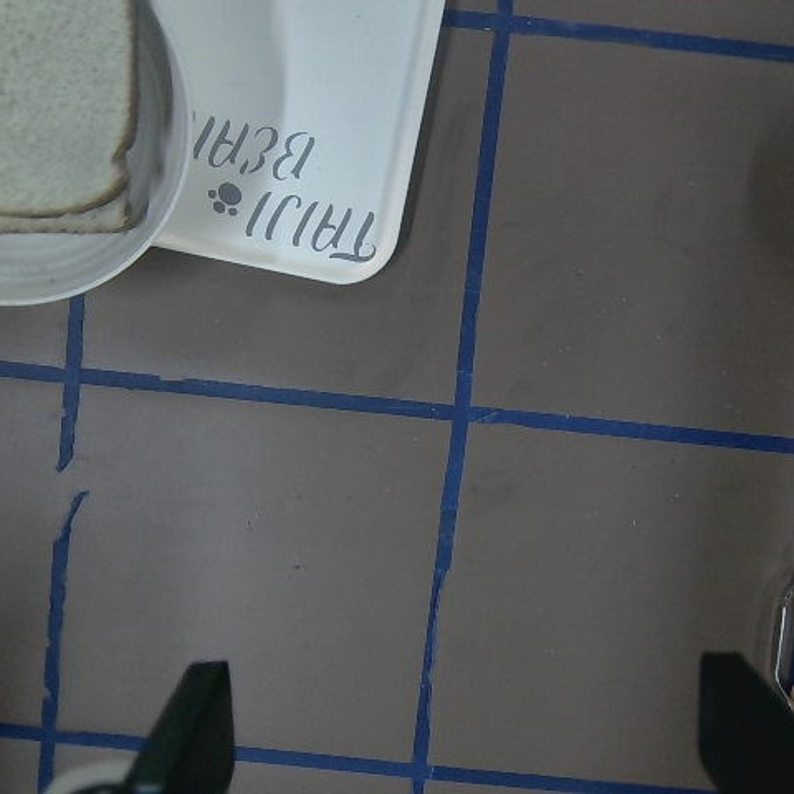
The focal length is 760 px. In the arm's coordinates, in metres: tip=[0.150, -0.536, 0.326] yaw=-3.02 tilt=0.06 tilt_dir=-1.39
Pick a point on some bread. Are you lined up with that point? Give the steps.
Bread: pixel (20, 86)
Spot straight below the gripper: (427, 473)
Gap right in the picture ≈ -0.207 m
Gap up in the picture ≈ 0.215 m
Picture right, in the arm's axes = (cos(yaw), sin(yaw)) = (cos(-3.02), sin(-3.02)) = (-0.993, -0.121)
Picture up, in the arm's axes = (-sin(yaw), cos(yaw)) = (0.121, -0.993)
Move = gap right × picture right + gap up × picture up = -0.207 × (-0.993, -0.121) + 0.215 × (0.121, -0.993) = (0.232, -0.188) m
Target = tip + move = (0.150, -0.536) + (0.232, -0.188) = (0.382, -0.724) m
Distance to move = √(0.232² + (-0.188)²) = 0.299 m
Lined up (within 0.02 m)? 0.299 ≥ 0.02, so no
